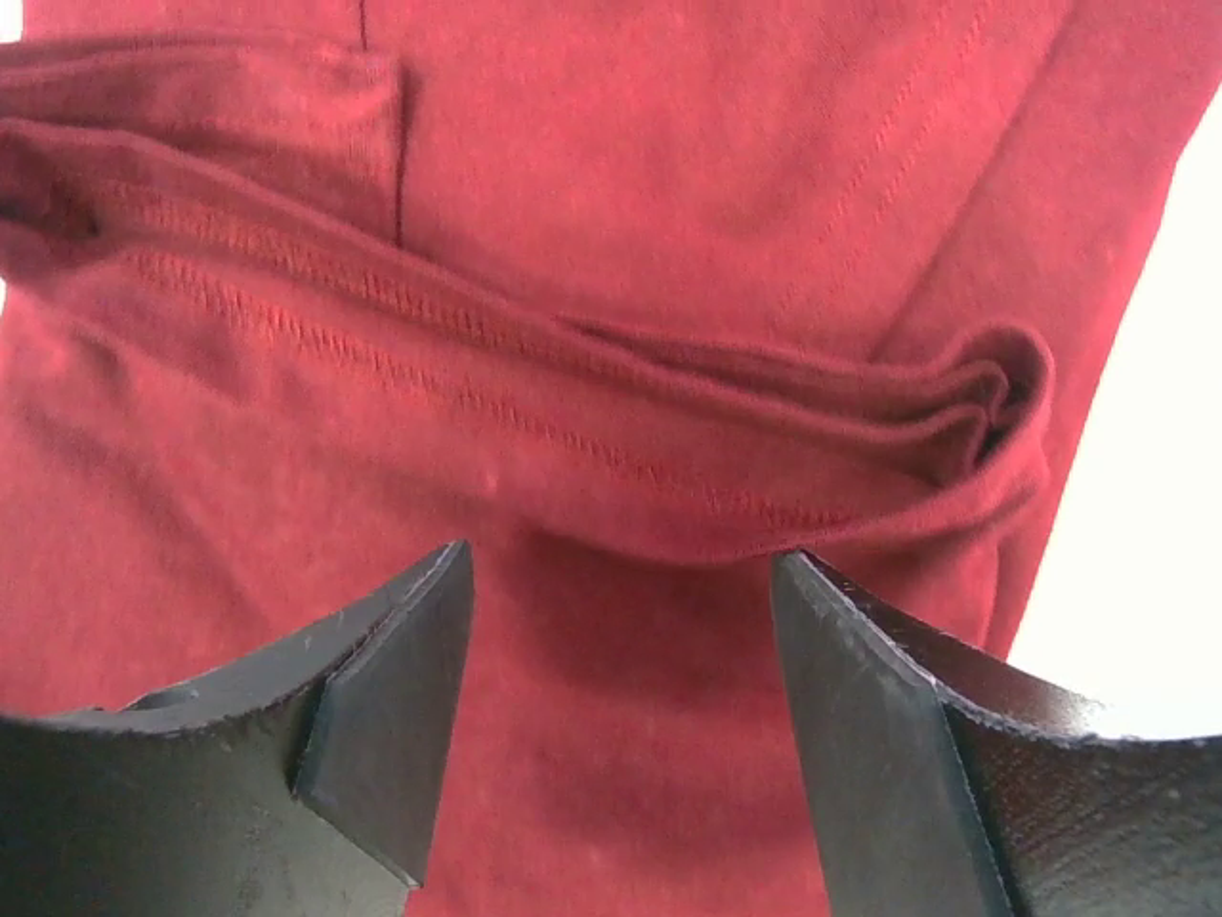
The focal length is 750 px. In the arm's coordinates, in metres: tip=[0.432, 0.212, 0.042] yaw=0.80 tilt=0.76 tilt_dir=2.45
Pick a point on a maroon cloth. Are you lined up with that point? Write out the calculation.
Maroon cloth: pixel (638, 297)
Where the gripper would land if lowered vertically: (623, 550)
Offset right in the picture ≈ 0.003 m
Offset up in the picture ≈ 0.053 m
Picture right, in the arm's axes = (cos(yaw), sin(yaw)) = (cos(0.80), sin(0.80)) = (0.697, 0.717)
Picture up, in the arm's axes = (-sin(yaw), cos(yaw)) = (-0.717, 0.697)
Move = offset right · picture right + offset up · picture up = 0.003 · (0.697, 0.717) + 0.053 · (-0.717, 0.697) = (-0.036, 0.039) m
New position = tip + move = (0.432, 0.212) + (-0.036, 0.039) = (0.396, 0.251) m
Distance to move = √((-0.036)² + 0.039²) = 0.053 m
Lined up (within 0.02 m)? 0.053 ≥ 0.02, so no
